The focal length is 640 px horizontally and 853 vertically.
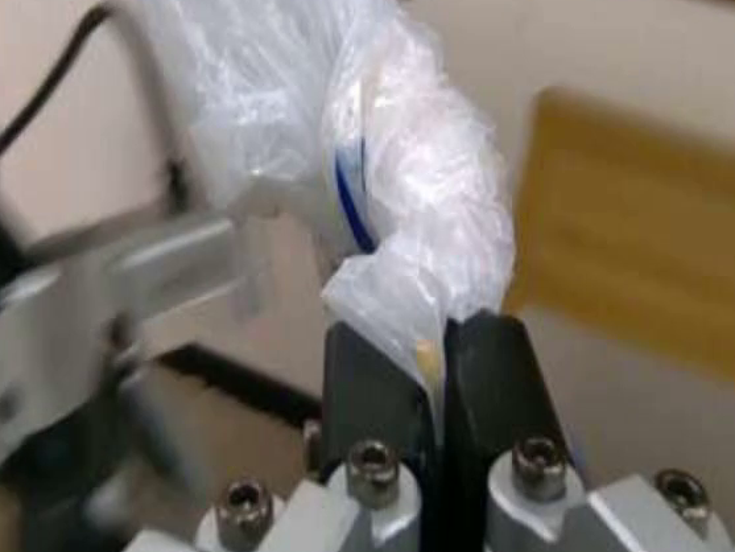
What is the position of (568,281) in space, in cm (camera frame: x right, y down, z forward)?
(11.6, 0.3, 36.8)

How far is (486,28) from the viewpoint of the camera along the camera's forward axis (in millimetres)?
772

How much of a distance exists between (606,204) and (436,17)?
0.484 meters

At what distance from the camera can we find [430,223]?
4.81 inches

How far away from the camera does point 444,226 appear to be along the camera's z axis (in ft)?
0.400

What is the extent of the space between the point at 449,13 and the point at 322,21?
691 mm

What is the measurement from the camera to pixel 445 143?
5.03 inches

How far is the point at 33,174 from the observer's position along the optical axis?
3.540 feet

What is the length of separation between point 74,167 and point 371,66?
41.65 inches

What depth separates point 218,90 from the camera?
5.36 inches

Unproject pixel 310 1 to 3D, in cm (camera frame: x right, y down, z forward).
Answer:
(-1.2, -4.3, 13.4)

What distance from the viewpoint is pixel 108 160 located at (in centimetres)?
104.6

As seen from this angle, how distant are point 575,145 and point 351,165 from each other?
25.8cm

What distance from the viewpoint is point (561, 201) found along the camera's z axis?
36.4 centimetres

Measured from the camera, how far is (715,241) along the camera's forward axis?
13.43 inches

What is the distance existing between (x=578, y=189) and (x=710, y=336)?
0.305ft

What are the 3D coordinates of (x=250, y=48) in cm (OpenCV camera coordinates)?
(-2.5, -3.6, 13.5)

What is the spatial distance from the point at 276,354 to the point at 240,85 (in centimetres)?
85.2
